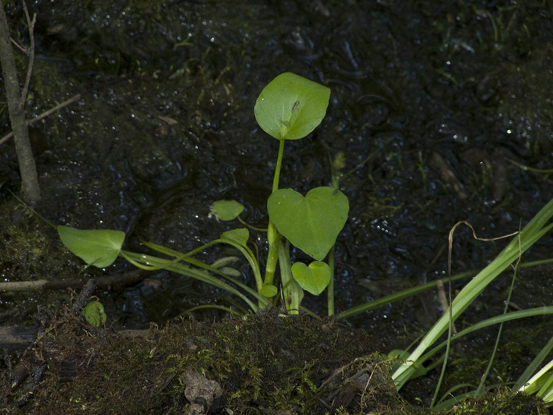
(1) For the green plant at (x=284, y=216), is its width over 0.4 m? Write 1 for yes and 0 for no.
Solution: 0
(2) Could you tell me whether the small green leaf at (x=309, y=217) would fit into a gap 0.031 m wide? Write 1 for yes and 0 for no.
Solution: 0
(3) What is the depth value of the green stalk at (x=272, y=227)?
Solution: 0.557 m
